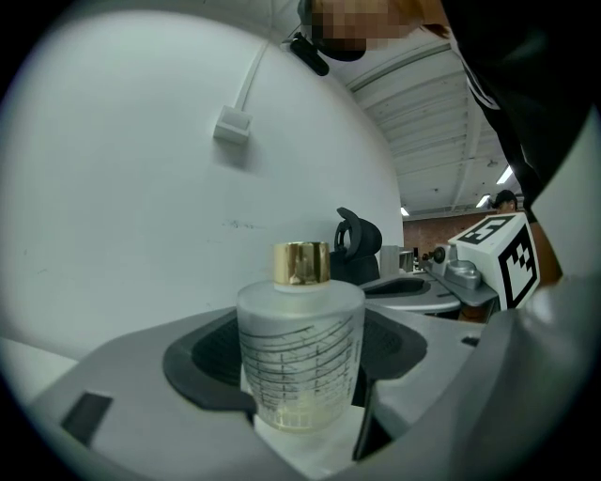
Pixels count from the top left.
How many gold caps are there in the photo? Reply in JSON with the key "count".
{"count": 1}
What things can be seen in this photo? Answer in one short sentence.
A frosted glass bottle with a gold top, grey gripper jaws, a white wall box, a black-and-white marker cube and a person in dark clothes.
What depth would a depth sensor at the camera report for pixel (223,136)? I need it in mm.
It's about 267 mm away.
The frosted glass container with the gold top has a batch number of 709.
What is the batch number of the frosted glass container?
Batch number 709
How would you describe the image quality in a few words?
Wide fisheye view with dark corners, slightly soft
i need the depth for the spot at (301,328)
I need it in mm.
It's 56 mm away.
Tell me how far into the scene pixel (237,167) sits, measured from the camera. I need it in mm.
Estimated at 301 mm.
